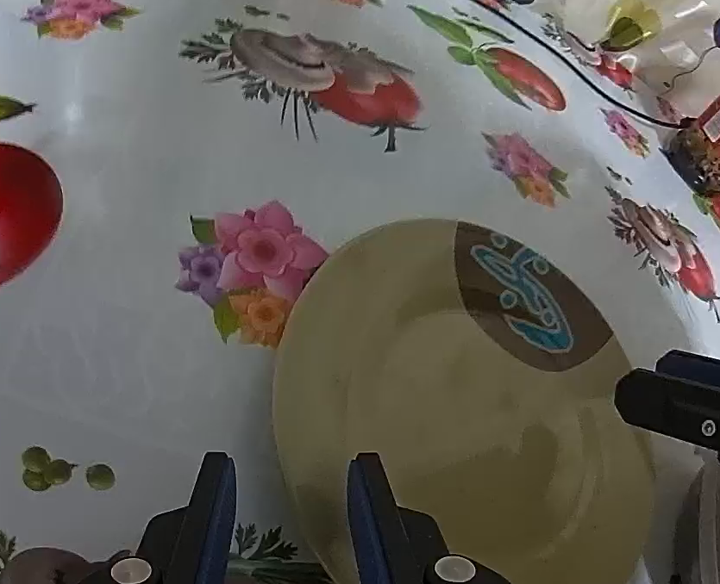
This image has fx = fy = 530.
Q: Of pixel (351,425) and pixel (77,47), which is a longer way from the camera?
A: pixel (77,47)
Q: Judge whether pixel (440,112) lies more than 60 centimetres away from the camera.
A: no
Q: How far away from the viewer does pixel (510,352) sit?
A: about 18.4 centimetres
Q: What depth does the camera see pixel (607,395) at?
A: about 18.7 centimetres
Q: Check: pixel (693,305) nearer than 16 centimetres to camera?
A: no
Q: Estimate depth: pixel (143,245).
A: about 15.9 centimetres
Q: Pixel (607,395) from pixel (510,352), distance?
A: about 4.6 centimetres
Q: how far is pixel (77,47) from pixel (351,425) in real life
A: about 20.0 centimetres
